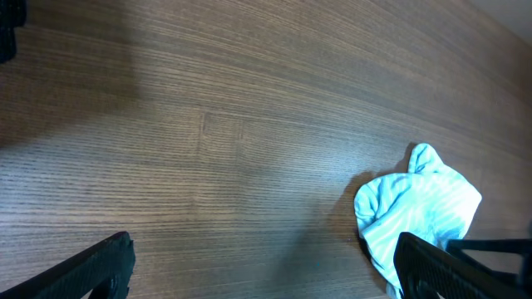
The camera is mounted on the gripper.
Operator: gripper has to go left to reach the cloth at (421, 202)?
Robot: no
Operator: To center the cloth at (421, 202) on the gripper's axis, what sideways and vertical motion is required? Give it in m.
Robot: Move the gripper 0.191 metres right and 0.130 metres down.
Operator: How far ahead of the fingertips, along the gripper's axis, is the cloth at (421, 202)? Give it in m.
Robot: Looks like 0.197 metres.
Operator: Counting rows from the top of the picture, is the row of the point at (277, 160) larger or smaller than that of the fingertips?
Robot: The row number is smaller for the point at (277, 160).
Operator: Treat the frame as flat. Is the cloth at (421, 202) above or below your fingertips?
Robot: In the frame, the cloth at (421, 202) is above the fingertips.
